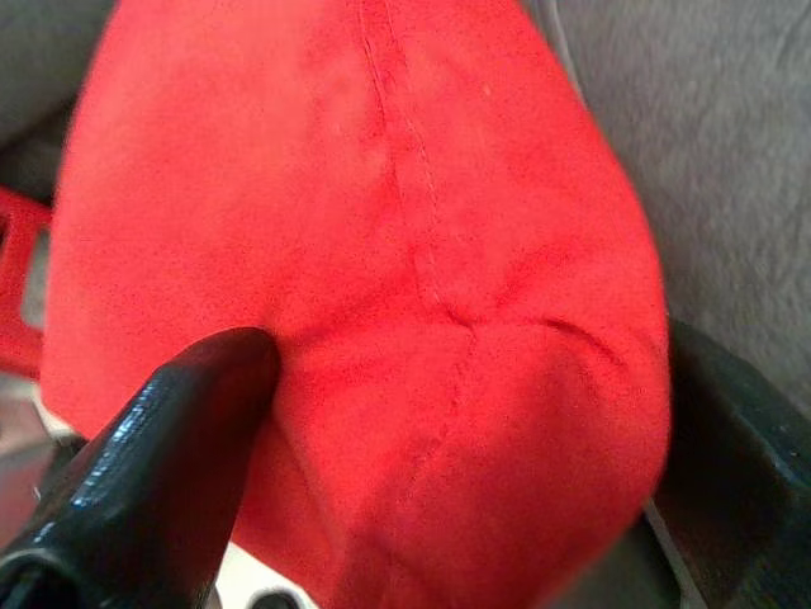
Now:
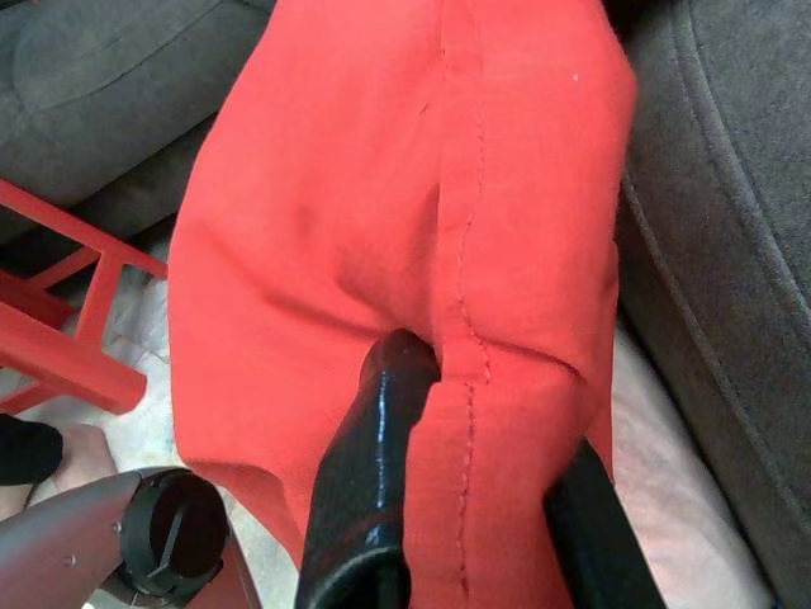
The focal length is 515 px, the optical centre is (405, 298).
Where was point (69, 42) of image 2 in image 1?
out of view
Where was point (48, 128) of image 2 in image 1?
out of view
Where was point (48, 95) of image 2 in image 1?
out of view
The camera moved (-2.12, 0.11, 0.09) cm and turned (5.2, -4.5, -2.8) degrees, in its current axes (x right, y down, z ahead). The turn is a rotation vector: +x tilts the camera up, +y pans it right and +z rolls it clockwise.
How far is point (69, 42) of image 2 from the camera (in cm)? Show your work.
Same point in image 1: out of view, so can't triangulate
Depth by eye ≈ 76.5 cm
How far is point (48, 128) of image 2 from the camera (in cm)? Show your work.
Same point in image 1: out of view, so can't triangulate
Depth by eye ≈ 82.8 cm
